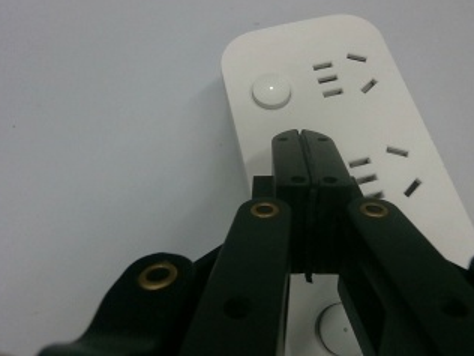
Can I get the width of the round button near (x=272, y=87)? 1.4 centimetres
